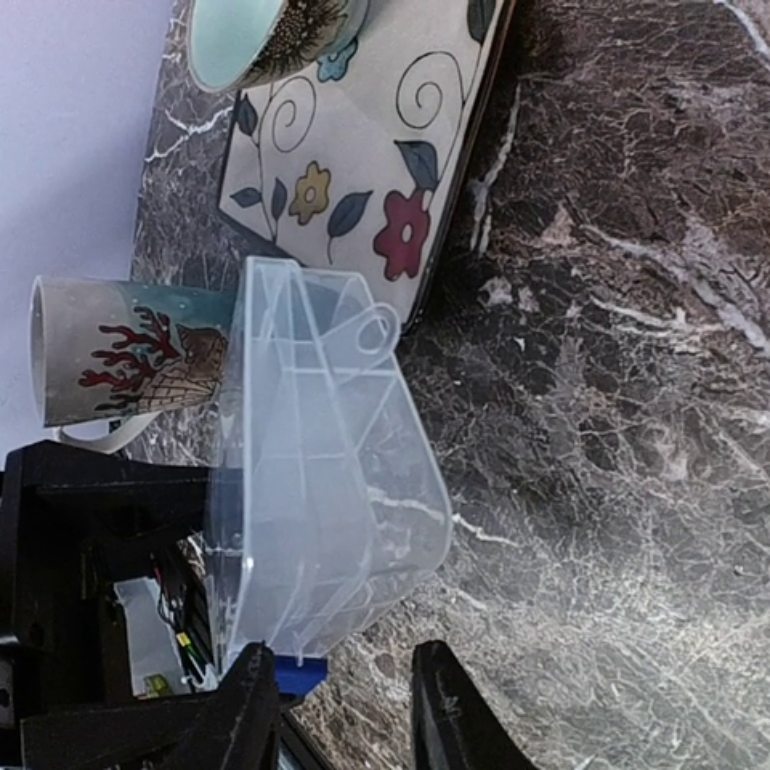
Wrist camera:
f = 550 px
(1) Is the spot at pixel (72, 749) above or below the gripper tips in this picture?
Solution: below
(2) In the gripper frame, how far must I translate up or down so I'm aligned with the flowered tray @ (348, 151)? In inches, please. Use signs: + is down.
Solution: -3.2
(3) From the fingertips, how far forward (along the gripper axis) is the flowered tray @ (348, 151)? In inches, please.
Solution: 8.6
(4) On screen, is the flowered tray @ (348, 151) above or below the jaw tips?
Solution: above
